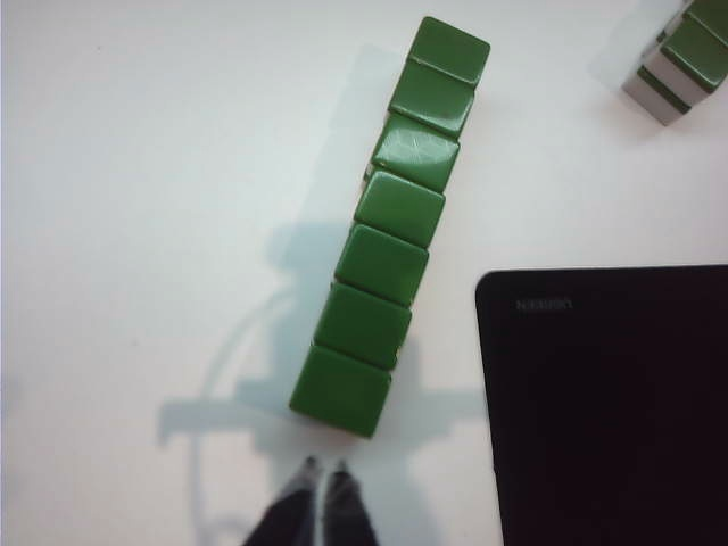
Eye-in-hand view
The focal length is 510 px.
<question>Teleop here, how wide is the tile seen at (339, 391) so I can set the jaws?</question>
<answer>4.3 cm.</answer>
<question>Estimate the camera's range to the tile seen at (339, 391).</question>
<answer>25.2 cm.</answer>
